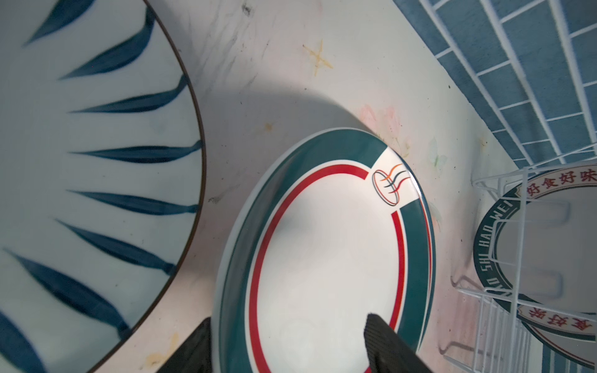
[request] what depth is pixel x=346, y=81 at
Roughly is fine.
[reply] 19 centimetres.
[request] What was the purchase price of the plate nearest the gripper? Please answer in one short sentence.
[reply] The price of the plate cannot be determined from the photo.
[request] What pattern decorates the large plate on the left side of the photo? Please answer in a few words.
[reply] Blue, leaf-like brushstrokes around the rim
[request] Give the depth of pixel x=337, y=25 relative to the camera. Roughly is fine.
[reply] 18 centimetres.
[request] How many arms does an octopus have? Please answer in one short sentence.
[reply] An octopus has eight arms.
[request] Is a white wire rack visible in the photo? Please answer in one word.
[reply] Yes
